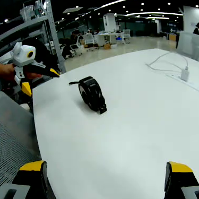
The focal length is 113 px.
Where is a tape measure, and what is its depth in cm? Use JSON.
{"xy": [91, 93], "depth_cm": 28.8}
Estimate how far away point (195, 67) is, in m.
0.57
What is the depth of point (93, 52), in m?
3.53
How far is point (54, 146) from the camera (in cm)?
24.2
